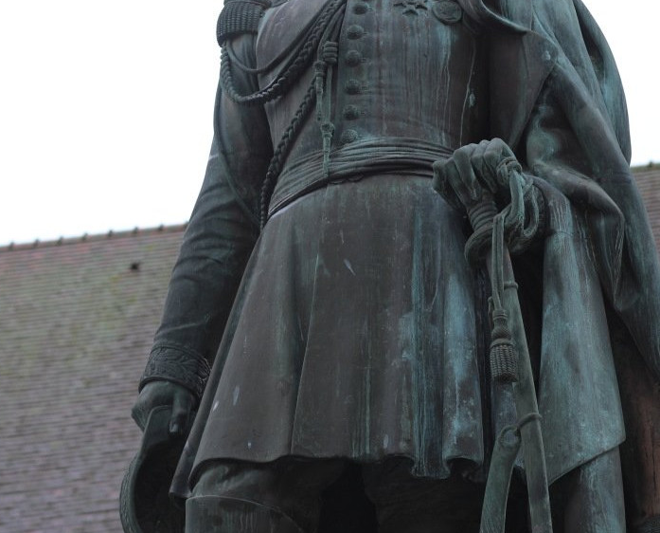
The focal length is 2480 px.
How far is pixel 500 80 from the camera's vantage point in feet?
20.8

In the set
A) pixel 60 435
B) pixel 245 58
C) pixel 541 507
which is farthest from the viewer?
pixel 60 435

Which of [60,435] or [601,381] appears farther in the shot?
[60,435]

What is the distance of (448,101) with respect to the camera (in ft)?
20.7

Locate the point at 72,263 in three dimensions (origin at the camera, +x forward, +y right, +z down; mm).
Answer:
(37196, -3863, -50)

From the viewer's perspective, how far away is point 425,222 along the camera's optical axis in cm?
609

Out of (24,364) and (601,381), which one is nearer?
(601,381)

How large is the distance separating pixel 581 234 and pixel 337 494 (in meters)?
0.89

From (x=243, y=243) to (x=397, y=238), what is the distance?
0.66 metres

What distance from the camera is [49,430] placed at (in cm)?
3218

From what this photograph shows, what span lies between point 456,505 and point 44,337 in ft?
95.2

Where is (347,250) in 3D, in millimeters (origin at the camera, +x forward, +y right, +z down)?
(6067, 44, -38)

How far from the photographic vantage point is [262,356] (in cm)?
600

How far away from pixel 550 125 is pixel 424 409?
2.97 feet

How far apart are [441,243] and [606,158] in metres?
0.49

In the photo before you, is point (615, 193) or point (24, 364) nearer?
point (615, 193)

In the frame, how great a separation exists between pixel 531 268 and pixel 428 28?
0.72m

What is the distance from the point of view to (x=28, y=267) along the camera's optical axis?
3758 cm

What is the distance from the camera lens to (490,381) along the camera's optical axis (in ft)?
19.4

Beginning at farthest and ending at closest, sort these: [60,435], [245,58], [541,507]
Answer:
[60,435], [245,58], [541,507]

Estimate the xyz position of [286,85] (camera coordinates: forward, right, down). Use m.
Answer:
(6.47, -0.11, -0.47)

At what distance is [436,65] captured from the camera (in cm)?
632

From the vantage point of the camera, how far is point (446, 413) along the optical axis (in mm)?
5816
